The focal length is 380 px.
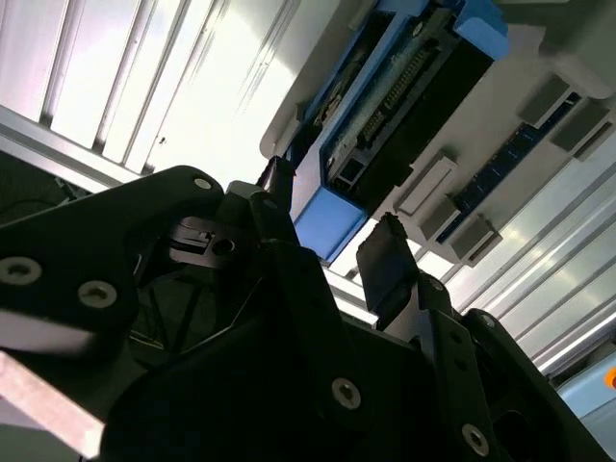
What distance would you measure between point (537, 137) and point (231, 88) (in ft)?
0.71

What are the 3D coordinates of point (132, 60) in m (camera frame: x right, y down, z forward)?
(-0.121, -0.117, 0.263)

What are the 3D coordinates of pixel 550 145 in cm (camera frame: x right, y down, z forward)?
(18.5, -6.3, 28.7)

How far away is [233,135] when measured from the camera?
291 mm

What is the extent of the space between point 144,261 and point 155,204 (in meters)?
0.01

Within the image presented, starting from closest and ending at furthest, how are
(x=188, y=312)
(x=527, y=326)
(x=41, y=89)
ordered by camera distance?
(x=41, y=89)
(x=527, y=326)
(x=188, y=312)

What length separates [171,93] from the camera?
0.28 m

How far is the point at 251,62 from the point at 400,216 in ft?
0.53

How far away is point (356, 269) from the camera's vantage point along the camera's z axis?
35.9cm

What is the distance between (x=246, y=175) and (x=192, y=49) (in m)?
0.10

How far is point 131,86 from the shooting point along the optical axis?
10.69 inches

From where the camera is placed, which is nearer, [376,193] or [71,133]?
[376,193]

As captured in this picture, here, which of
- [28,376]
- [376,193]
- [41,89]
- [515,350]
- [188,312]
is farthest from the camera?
[188,312]

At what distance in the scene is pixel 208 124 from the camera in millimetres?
287

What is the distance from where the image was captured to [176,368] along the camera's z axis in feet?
0.21

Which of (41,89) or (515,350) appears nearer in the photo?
(515,350)

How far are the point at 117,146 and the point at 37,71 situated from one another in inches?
2.76

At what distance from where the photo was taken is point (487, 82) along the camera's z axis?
262 mm

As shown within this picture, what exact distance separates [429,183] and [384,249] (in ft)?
0.56

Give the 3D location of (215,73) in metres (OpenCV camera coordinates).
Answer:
(-0.064, -0.109, 0.268)

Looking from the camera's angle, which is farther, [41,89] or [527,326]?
[527,326]

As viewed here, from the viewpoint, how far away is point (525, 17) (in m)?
0.15

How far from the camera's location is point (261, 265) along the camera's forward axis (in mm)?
92
